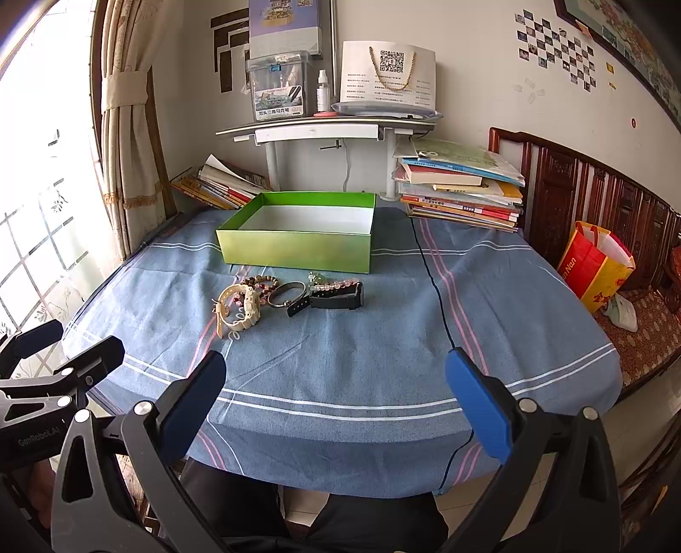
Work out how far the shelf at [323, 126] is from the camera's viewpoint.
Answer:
44.1 cm.
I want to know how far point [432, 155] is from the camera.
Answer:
49.4 cm.
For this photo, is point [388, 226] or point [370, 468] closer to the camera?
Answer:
Point [370, 468].
